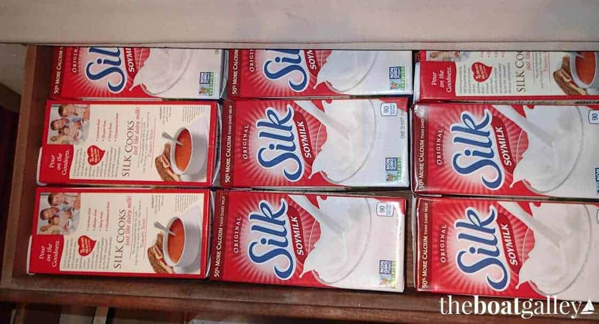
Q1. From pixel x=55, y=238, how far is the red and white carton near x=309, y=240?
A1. ~270 mm

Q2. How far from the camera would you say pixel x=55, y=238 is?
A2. ~653 mm

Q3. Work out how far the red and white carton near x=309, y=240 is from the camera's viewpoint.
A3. ~628 mm

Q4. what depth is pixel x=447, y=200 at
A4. ~619 mm

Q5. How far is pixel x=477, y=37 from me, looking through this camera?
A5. ~603 mm

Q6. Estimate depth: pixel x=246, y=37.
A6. ~617 mm

